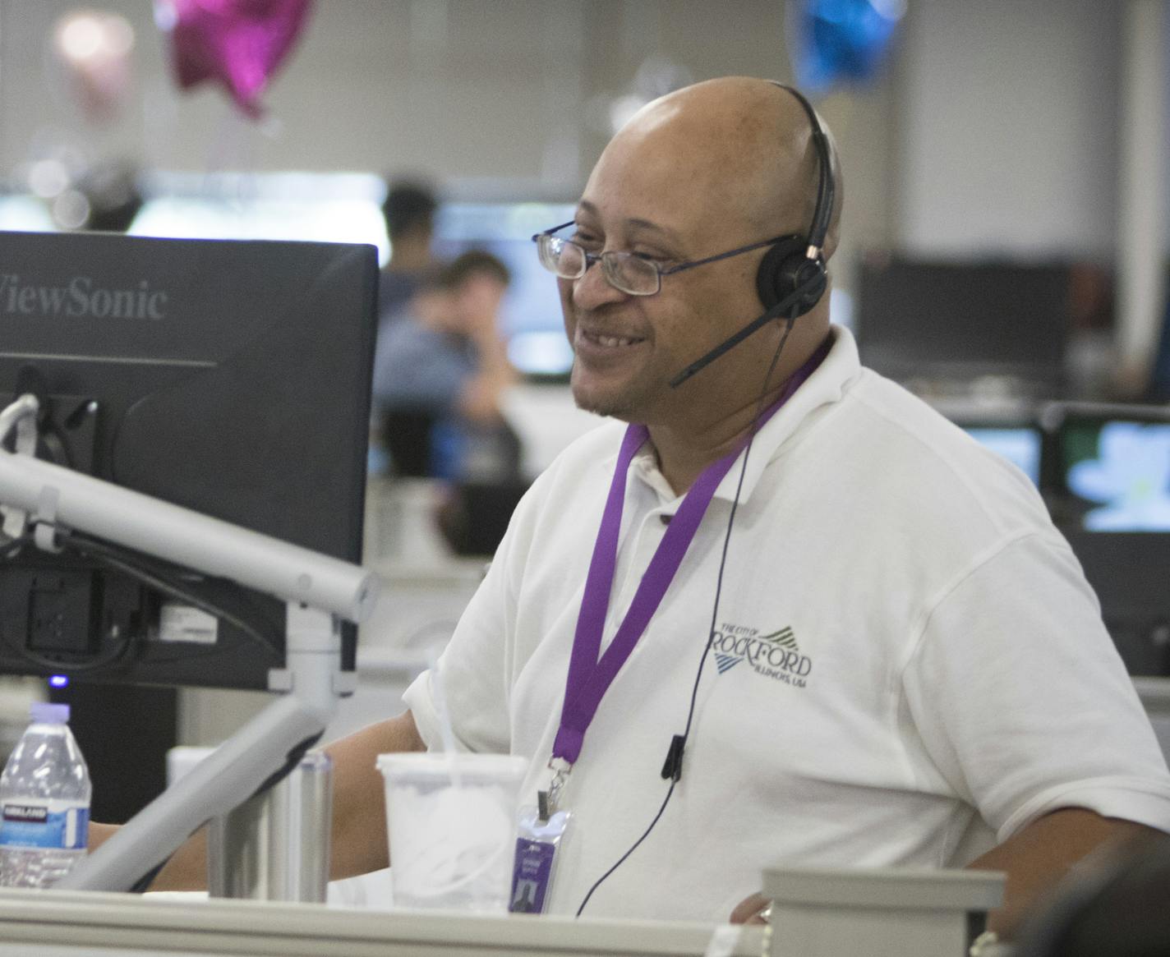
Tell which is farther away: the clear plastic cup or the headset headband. headset headband
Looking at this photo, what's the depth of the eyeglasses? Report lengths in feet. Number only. 6.2
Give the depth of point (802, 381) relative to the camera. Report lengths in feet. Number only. 6.2
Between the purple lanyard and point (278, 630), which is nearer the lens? point (278, 630)
